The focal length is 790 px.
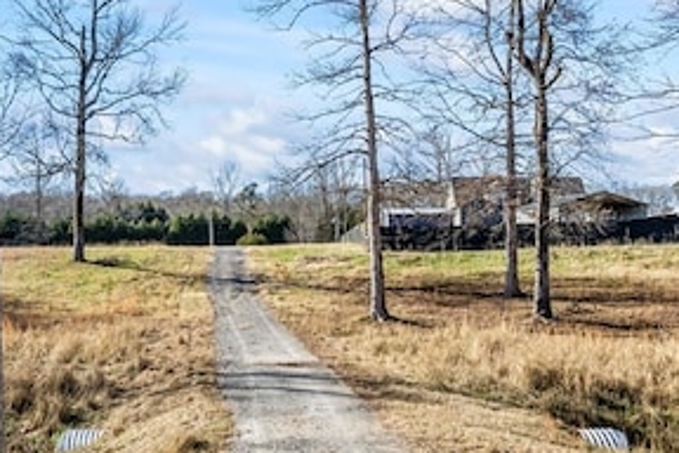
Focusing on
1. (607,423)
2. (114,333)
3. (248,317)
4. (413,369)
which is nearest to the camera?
(607,423)

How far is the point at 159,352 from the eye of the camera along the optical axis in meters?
16.6

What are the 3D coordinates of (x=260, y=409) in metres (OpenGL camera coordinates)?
(-1.17, -2.67, -11.38)

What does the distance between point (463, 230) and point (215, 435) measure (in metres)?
24.5

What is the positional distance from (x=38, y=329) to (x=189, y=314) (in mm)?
4620

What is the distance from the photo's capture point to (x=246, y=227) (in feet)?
176

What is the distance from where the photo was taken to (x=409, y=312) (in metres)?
21.3

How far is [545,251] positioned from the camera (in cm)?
1986

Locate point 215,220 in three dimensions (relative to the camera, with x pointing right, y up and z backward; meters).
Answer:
(-8.34, 0.34, -52.48)

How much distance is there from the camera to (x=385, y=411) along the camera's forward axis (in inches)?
432

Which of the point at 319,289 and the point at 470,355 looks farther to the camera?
the point at 319,289

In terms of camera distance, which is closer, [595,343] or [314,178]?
[595,343]

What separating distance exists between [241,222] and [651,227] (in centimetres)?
2565

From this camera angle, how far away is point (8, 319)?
21.0 meters

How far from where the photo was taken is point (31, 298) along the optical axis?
26.7 metres

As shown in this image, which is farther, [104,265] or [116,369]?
[104,265]

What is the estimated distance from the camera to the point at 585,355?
1408cm

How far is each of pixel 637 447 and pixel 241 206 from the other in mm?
68360

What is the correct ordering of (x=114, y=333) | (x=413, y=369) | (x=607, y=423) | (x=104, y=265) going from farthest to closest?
(x=104, y=265) → (x=114, y=333) → (x=413, y=369) → (x=607, y=423)

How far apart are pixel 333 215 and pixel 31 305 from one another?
1622 inches

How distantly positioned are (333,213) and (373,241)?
4533cm

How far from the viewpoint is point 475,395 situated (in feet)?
41.0

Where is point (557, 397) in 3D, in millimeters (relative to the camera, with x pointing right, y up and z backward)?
(3367, -2688, -12598)
